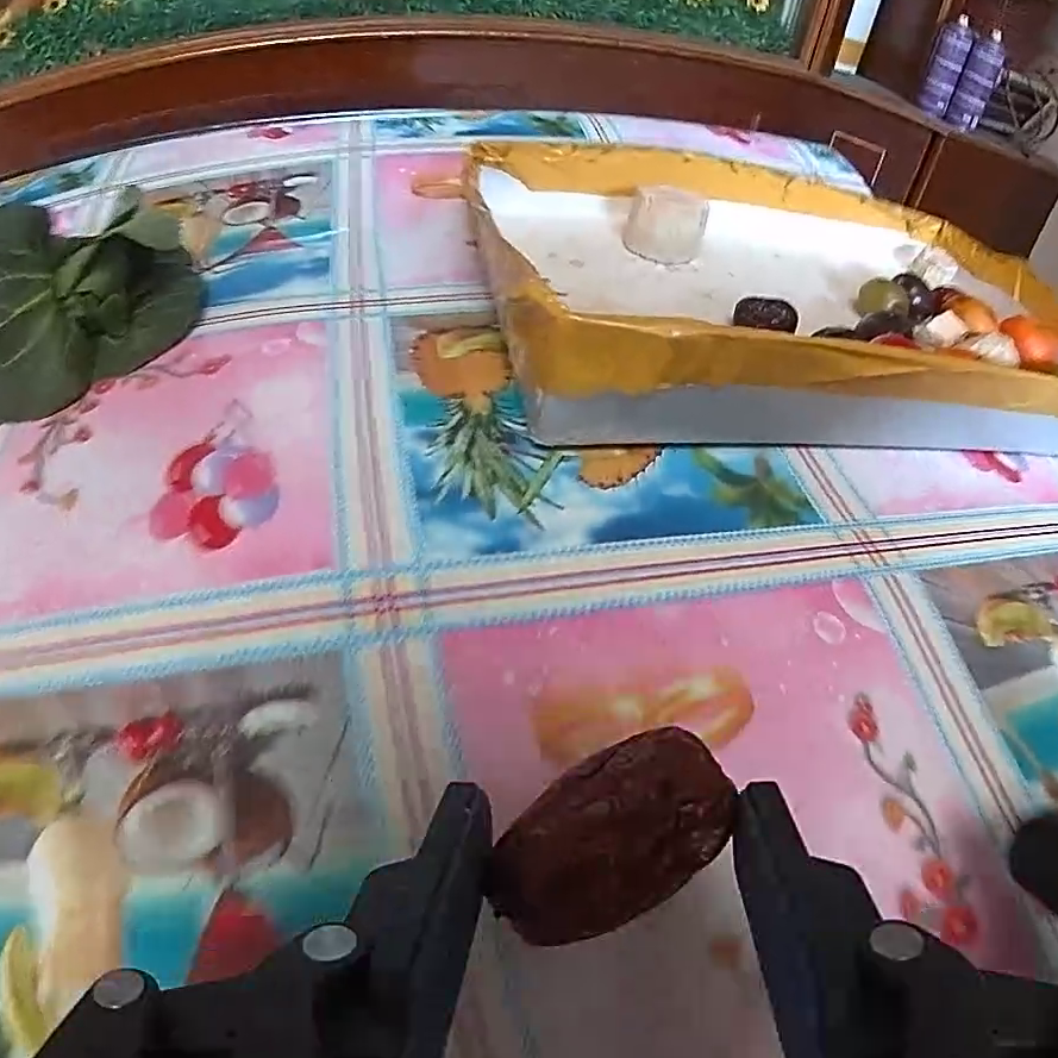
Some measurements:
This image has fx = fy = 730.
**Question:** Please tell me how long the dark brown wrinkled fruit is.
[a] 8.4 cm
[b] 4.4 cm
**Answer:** [b]

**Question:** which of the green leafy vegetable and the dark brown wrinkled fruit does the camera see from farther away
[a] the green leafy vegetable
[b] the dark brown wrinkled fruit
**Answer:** [a]

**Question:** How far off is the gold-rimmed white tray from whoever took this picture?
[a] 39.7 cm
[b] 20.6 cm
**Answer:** [b]

